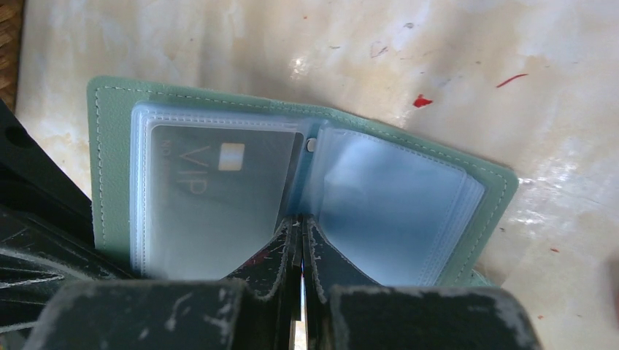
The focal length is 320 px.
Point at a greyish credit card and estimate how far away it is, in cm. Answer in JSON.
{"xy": [220, 173], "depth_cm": 12.3}
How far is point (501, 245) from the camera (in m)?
0.118
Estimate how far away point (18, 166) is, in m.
0.113
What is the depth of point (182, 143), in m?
0.113
